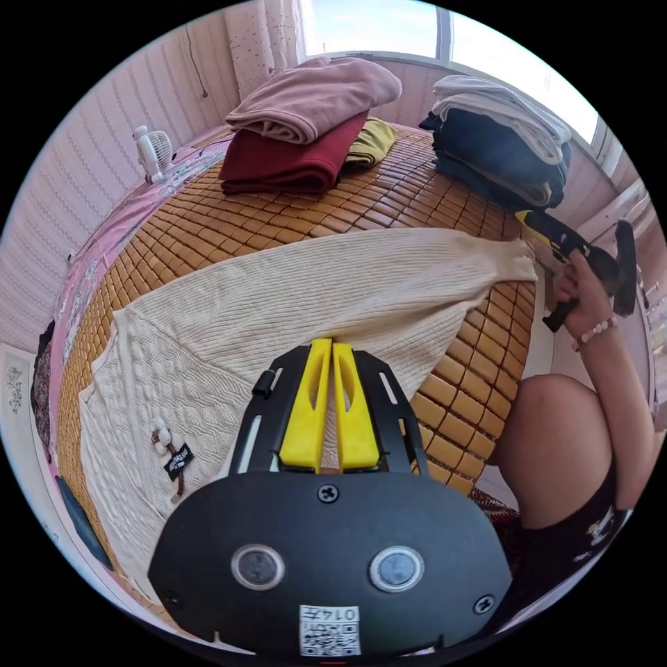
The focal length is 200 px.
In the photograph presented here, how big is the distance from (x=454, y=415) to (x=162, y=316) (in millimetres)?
412

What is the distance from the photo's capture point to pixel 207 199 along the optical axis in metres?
0.324

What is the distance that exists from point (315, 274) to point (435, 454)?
243 mm

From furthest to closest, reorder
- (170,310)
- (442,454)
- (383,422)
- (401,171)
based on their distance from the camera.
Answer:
(401,171) > (170,310) > (442,454) > (383,422)

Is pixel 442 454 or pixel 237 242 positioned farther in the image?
pixel 237 242

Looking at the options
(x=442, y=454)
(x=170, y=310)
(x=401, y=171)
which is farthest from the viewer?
(x=401, y=171)

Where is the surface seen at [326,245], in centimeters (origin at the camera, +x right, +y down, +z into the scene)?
(-1.1, -12.9, 24.6)

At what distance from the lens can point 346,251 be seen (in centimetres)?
24.1

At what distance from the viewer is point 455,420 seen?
17.6 cm

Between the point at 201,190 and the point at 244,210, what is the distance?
0.239 meters

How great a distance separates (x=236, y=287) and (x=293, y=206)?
178 mm

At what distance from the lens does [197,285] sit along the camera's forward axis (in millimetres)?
238

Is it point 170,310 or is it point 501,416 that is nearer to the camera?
point 501,416

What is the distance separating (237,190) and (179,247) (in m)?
0.167

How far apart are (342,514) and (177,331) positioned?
287 millimetres

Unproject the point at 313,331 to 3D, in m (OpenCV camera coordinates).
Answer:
(-0.023, -0.011, 0.200)

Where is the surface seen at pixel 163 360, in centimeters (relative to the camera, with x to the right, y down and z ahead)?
(-23.6, 2.6, 20.7)

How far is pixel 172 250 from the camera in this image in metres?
0.278

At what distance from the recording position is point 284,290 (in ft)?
0.730

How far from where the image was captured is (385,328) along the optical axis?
19.8 cm

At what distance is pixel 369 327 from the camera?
0.196 metres

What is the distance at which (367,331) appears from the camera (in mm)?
197

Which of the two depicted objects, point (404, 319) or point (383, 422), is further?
point (404, 319)
